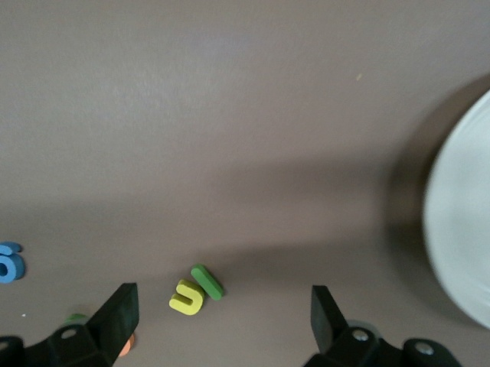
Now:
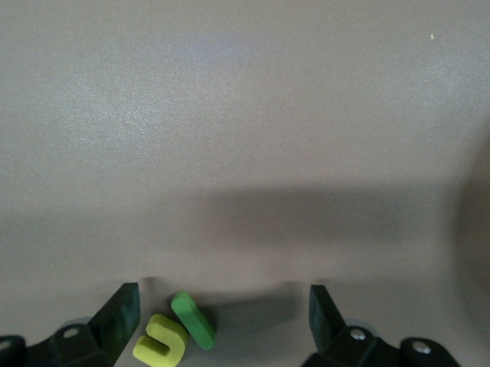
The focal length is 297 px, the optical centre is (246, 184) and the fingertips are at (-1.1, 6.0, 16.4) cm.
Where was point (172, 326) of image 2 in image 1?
[193, 286]
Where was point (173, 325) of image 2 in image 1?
[193, 286]
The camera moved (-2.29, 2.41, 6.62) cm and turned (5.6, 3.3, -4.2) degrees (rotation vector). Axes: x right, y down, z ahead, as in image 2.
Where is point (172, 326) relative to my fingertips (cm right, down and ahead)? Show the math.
In image 1: (193, 286)
Lens distortion: small
Corrected for the turn = (193, 286) rotated by (-5.6, -3.3, 4.2) degrees = (164, 316)
Shift in y = 316 - 326 = -10 px
Pixels from centre = 316 - 184 = 132 px
Depth = (focal length * move down - pixels from centre * move ahead) / shift = (297 * 2.41 - 132 * 6.62) / (-10) = (715.77 - 873.84) / (-10) = -158.07 / (-10) = 15.8 cm
Right of the camera = (x - centre x) * depth / focal length = (172 - 246) * 15.8 / 297 = -3.9 cm
Down from the camera = (y - centre y) * depth / focal length = (326 - 184) * 15.8 / 297 = 7.6 cm
Offset = (right, down, depth) - fingertips = (-3.9, 7.6, 15.8) - (-1.1, 6.0, 16.4) = (-2.8, 1.6, -0.6) cm
Is that point where the fingertips would close? maybe
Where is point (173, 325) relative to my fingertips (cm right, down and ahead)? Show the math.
In image 1: (193, 286)
Lens distortion: small
Corrected for the turn = (193, 286) rotated by (-5.6, -3.3, 4.2) degrees = (164, 316)
Shift in x = 164 - 173 = -9 px, too small to triangulate
Depth by eye ~ 15.3 cm
Right of the camera = (x - centre x) * depth / focal length = (173 - 246) * 15.3 / 297 = -3.8 cm
Down from the camera = (y - centre y) * depth / focal length = (325 - 184) * 15.3 / 297 = 7.3 cm
Offset = (right, down, depth) - fingertips = (-3.8, 7.3, 15.3) - (-1.1, 6.0, 16.4) = (-2.7, 1.3, -1.1) cm
Is that point where the fingertips would close? maybe
